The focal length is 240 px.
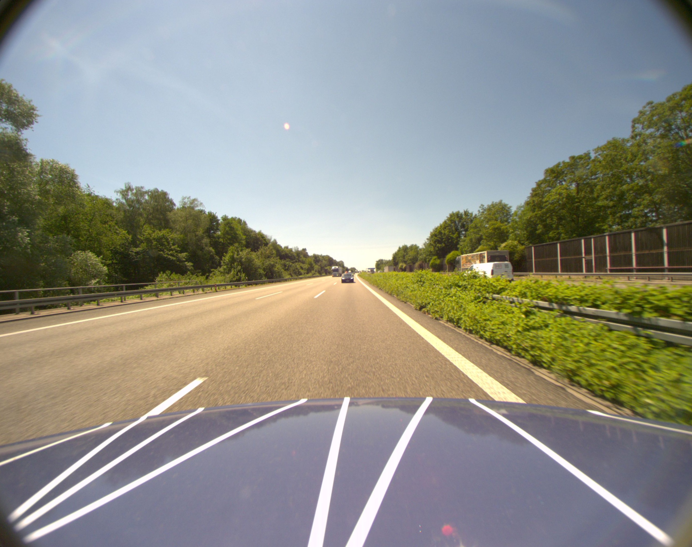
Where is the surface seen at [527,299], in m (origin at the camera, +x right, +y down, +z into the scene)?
(4.43, 0.57, 5.99)

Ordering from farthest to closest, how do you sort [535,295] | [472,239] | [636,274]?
[472,239] → [636,274] → [535,295]

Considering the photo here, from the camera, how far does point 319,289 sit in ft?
76.3

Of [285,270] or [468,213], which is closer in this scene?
[468,213]

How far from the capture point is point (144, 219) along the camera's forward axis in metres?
49.9

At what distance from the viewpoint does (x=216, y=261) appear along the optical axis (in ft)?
191

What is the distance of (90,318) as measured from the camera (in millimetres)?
10090

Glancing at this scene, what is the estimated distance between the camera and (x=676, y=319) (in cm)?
325

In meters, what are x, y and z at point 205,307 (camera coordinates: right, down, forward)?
(-7.33, 1.64, 12.55)

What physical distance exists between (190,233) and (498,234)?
62.6 m

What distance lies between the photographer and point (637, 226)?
22.7 meters

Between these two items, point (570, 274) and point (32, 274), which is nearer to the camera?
point (32, 274)

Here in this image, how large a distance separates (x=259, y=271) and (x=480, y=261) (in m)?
36.2

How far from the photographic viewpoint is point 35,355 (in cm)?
545

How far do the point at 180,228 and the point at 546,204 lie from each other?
7204 cm

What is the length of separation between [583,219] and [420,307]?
3160 centimetres

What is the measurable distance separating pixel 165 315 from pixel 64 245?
19881 mm

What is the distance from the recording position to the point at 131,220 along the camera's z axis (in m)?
47.7

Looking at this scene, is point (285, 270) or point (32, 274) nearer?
point (32, 274)

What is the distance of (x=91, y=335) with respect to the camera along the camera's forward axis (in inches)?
285

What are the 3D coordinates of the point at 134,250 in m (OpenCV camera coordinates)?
(-36.45, -4.42, 41.56)

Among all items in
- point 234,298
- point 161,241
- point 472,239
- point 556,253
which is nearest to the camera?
point 234,298

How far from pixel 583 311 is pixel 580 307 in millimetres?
231
